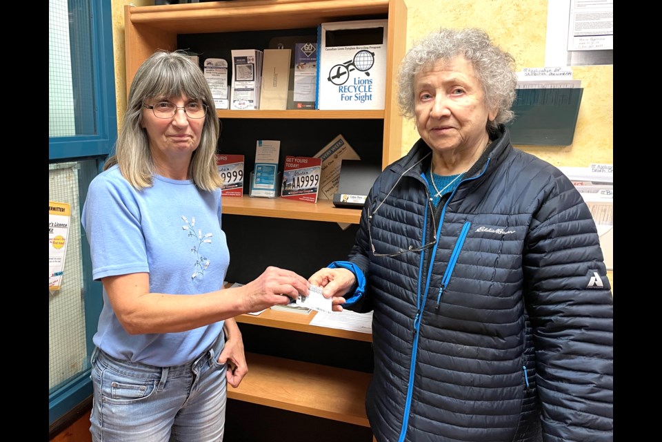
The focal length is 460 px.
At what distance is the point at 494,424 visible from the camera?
1253 mm

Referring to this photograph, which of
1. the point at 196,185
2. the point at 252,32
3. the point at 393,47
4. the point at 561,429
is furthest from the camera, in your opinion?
the point at 252,32

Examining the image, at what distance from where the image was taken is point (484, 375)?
1246mm

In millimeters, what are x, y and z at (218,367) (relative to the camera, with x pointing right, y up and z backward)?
(-362, -469, -1490)

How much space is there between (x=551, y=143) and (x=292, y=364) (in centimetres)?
157

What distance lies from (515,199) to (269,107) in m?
1.23

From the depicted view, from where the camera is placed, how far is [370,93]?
6.16 ft

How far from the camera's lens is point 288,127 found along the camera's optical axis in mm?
2242

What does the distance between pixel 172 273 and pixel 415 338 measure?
2.30 feet

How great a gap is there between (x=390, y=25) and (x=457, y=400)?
4.26ft

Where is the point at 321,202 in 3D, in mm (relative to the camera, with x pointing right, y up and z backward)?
(-43, 88, -2148)

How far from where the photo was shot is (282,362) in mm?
2348

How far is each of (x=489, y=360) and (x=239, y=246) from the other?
1.50 meters

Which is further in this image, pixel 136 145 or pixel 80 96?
pixel 80 96

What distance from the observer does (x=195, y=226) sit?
1364 millimetres

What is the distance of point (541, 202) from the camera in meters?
1.21

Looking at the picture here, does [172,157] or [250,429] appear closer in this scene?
[172,157]

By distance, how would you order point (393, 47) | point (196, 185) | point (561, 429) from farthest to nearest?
point (393, 47) > point (196, 185) > point (561, 429)

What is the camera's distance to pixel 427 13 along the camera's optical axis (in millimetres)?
1956

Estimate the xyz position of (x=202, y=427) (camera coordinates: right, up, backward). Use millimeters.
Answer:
(-406, -650, -1465)

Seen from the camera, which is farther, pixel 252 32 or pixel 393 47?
pixel 252 32

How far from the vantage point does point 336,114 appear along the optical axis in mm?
1840

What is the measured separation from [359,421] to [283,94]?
1.43m
